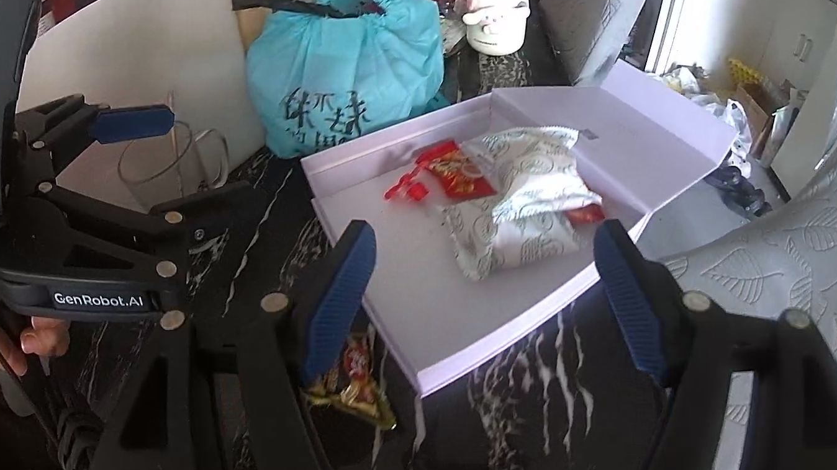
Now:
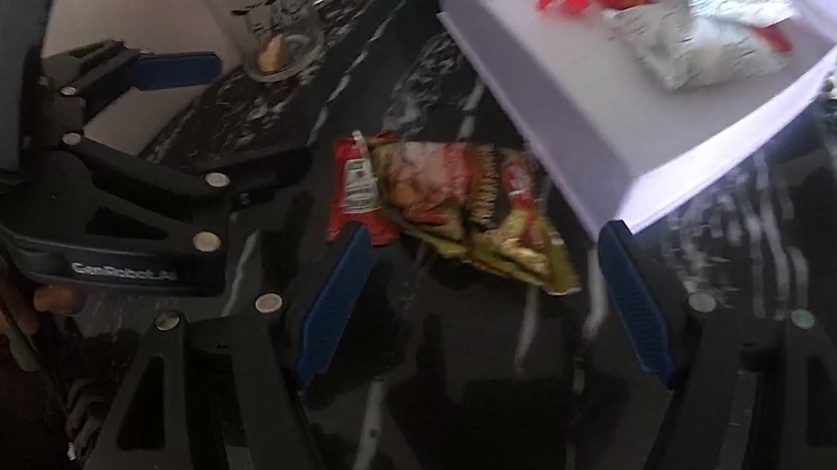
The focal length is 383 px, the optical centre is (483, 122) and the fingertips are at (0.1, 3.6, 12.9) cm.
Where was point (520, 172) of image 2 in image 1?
[356, 355]
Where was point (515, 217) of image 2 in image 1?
[353, 386]
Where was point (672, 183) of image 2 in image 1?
[465, 360]
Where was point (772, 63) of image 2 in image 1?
[572, 245]
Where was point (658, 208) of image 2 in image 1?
[458, 371]
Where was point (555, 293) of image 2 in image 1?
[383, 428]
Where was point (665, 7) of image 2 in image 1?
[480, 206]
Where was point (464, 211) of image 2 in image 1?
[324, 379]
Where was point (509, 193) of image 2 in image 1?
[348, 372]
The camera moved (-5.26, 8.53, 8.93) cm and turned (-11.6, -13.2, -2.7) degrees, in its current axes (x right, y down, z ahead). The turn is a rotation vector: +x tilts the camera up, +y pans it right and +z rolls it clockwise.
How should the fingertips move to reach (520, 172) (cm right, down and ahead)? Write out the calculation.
In image 1: (356, 355)
Lens distortion: too large to triangulate
Estimated depth ≈ 16.3 cm
Right of the camera = (x - centre x) * depth / focal length = (520 - 483) * 16.3 / 383 = 1.6 cm
Down from the camera = (y - centre y) * depth / focal length = (172 - 122) * 16.3 / 383 = 2.1 cm
From the fingertips = (right, down, depth) - fingertips = (1.6, 2.1, 16.3) - (0.1, 3.6, 12.9) = (1.5, -1.5, 3.4) cm
Between the fingers? no
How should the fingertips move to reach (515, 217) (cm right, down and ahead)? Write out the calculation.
In image 1: (353, 386)
Lens distortion: too large to triangulate
Estimated depth ≈ 14.4 cm
Right of the camera = (x - centre x) * depth / focal length = (515 - 483) * 14.4 / 383 = 1.2 cm
Down from the camera = (y - centre y) * depth / focal length = (217 - 122) * 14.4 / 383 = 3.6 cm
From the fingertips = (right, down, depth) - fingertips = (1.2, 3.6, 14.4) - (0.1, 3.6, 12.9) = (1.1, 0.0, 1.5) cm
Between the fingers? maybe
